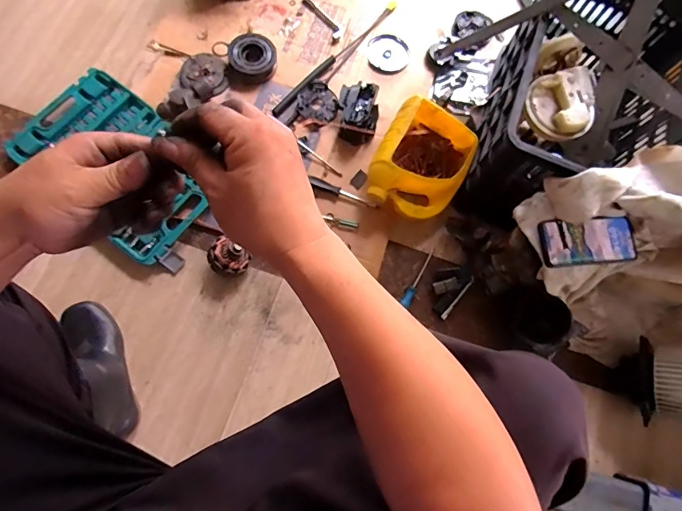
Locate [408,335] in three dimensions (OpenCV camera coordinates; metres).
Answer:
(0.043, 0.051, 0.266)

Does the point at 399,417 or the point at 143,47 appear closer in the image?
the point at 399,417

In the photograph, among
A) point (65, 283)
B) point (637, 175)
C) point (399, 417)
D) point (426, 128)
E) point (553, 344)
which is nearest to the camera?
point (399, 417)

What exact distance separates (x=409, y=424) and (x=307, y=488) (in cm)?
20.9

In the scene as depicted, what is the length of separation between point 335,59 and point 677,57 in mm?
745

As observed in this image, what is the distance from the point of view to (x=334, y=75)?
968mm

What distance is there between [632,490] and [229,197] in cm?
82.7

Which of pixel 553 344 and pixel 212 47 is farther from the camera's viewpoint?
pixel 212 47

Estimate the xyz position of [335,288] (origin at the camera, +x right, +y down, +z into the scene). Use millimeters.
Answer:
(-3, 21, 267)

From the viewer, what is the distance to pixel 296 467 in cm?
43.0

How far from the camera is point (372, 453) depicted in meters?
0.271

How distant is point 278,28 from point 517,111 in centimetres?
62.8

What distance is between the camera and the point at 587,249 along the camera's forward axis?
2.201 feet

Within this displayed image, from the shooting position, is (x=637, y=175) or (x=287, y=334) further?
(x=287, y=334)

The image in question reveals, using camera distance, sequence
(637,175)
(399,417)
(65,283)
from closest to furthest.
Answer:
(399,417) < (637,175) < (65,283)

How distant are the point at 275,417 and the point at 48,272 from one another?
0.607m

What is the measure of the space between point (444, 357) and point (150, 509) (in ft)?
1.124

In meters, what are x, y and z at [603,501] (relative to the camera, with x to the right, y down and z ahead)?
(0.440, 0.412, 0.687)

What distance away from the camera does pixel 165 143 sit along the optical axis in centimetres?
28.8

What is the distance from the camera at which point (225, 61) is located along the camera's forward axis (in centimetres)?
95.1

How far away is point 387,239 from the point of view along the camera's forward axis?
0.883 meters

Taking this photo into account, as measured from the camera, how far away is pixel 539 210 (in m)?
0.706

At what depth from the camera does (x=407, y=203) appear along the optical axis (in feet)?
2.756
